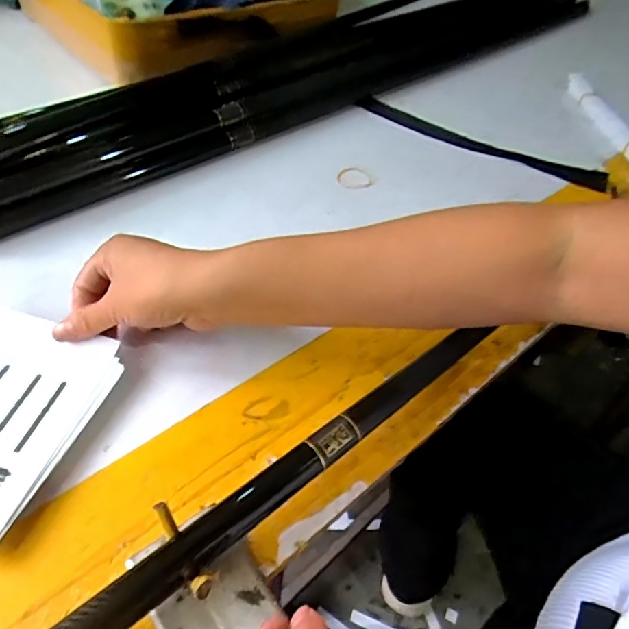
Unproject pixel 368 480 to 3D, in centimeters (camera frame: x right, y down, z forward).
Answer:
(3.5, 10.8, 31.6)

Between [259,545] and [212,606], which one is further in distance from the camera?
[259,545]

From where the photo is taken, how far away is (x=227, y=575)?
26.7 cm

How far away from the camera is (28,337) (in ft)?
1.11

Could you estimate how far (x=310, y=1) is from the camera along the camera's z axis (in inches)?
26.10

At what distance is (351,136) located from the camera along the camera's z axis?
0.57 meters

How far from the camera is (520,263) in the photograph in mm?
282

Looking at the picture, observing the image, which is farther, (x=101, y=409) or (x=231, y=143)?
(x=231, y=143)

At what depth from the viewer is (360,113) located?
62.3cm

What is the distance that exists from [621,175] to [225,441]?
575 mm

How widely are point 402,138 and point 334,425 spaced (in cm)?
43.5

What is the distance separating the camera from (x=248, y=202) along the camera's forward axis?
49.4 cm

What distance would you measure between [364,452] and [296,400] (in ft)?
0.20

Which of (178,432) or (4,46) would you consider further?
(4,46)

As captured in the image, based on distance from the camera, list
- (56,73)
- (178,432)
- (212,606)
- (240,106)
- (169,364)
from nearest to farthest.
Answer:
(212,606) < (178,432) < (169,364) < (240,106) < (56,73)

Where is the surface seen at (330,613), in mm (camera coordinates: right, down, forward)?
(29, 539, 879)

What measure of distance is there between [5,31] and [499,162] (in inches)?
27.78

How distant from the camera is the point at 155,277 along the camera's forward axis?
30.3 cm

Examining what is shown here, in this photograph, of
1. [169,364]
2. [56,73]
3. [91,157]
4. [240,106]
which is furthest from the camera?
[56,73]

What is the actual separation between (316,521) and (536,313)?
18.6cm

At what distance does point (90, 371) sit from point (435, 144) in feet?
1.51

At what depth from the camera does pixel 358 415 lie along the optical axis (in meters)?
0.31

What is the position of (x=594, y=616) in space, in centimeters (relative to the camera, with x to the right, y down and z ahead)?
(19.2, 20.7, 33.4)
